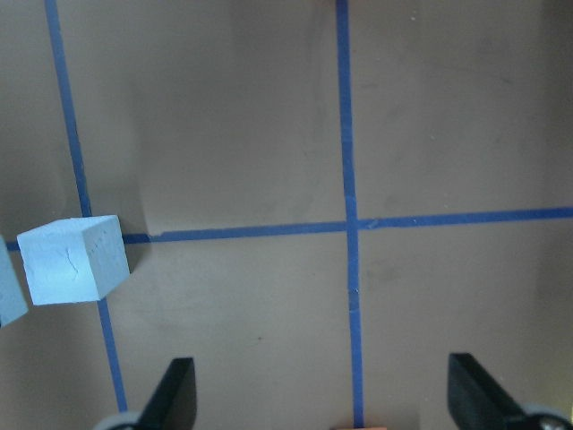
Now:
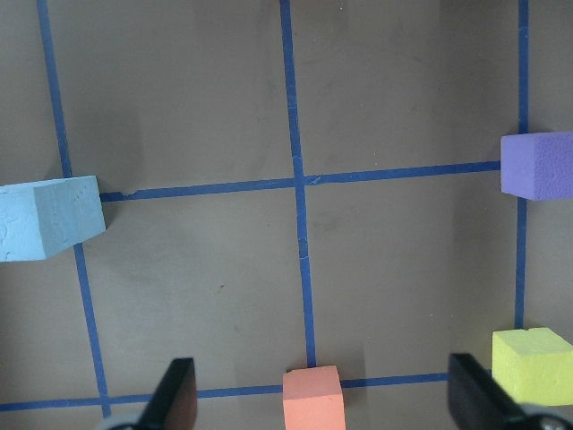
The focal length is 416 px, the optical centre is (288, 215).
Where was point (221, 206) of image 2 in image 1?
[260, 251]
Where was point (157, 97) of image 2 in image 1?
[186, 126]
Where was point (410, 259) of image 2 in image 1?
[481, 316]
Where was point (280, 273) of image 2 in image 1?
[326, 327]
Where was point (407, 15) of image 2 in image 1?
[496, 26]
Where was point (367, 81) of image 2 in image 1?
[440, 107]
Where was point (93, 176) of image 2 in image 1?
[115, 216]
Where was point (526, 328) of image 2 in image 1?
out of view
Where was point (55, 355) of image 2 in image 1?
[78, 402]
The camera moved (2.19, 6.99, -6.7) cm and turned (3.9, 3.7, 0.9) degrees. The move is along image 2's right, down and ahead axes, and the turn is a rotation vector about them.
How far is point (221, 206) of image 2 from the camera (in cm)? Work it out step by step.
Match in image 1: (260, 251)
Lens distortion: small
Without the rotation = (260, 251) rotated by (-3.9, -3.7, -0.9) degrees = (233, 281)
Disparity in y = 281 - 206 = 75 px
Pixels from centre = 281 - 215 = 66 px
Depth = (focal length * move down - pixels from centre * move ahead) / disparity = (416 * 6.99 - 66 * (-6.7)) / 75 = (2907.84 - (-442.2)) / 75 = 3350.04 / 75 = 44.7 cm
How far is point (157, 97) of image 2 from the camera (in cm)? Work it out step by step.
Match in image 1: (186, 126)
Lens distortion: small
Without the rotation = (186, 126) rotated by (-3.9, -3.7, -0.9) degrees = (157, 156)
Disparity in y = 156 - 97 = 59 px
Pixels from centre = 156 - 215 = -59 px
Depth = (focal length * move down - pixels from centre * move ahead) / disparity = (416 * 6.99 - (-59) * (-6.7)) / 59 = (2907.84 - 395.3) / 59 = 2512.54 / 59 = 42.6 cm
